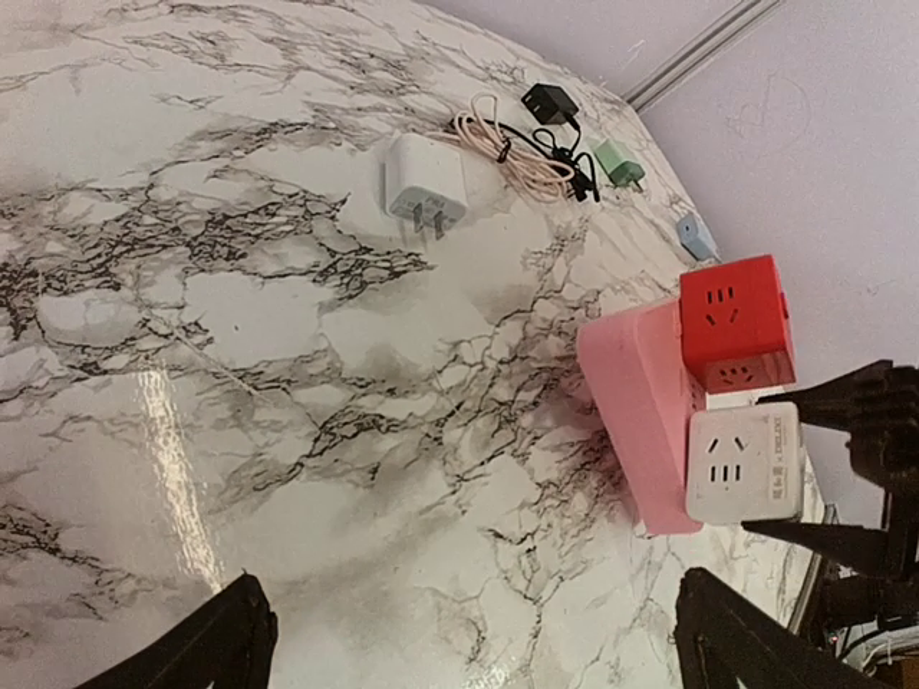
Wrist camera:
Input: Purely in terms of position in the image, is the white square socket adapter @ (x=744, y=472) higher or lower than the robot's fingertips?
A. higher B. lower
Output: A
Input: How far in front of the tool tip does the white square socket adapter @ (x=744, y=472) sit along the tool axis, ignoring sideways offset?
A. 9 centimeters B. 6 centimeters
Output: A
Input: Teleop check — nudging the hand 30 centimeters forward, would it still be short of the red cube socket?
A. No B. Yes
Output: A
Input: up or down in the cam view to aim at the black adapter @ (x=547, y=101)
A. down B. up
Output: B
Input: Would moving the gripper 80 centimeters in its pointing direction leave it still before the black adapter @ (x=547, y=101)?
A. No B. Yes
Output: A
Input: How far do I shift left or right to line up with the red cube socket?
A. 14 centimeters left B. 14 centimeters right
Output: B
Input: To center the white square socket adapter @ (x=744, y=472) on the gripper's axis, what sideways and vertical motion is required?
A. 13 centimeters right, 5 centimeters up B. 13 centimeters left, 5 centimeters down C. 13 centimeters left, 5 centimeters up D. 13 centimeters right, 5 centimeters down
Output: D
